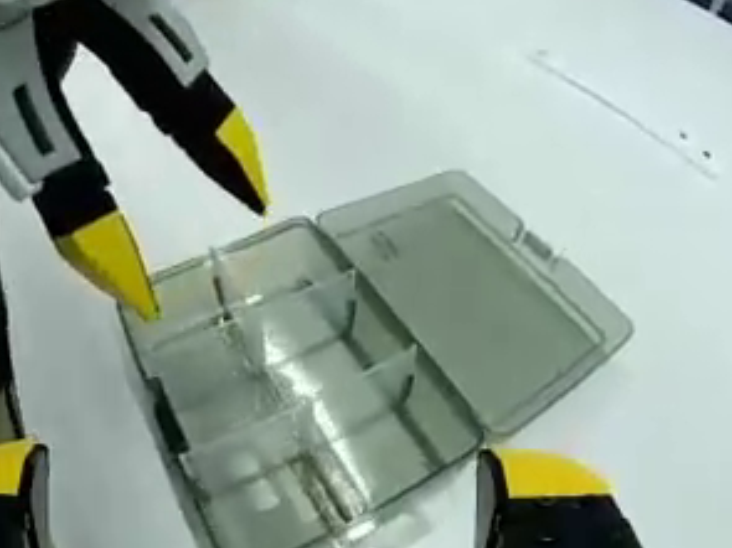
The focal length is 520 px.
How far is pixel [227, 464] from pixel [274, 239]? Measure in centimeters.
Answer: Roughly 12.9 cm.
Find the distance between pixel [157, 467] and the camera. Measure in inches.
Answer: Depth: 9.3 in.
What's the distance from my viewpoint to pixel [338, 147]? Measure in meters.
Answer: About 0.419 m.
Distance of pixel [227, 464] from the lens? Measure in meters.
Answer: I'd estimate 0.215 m.
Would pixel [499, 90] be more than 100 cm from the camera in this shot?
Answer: No
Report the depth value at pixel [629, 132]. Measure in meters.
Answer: Around 0.460 m.
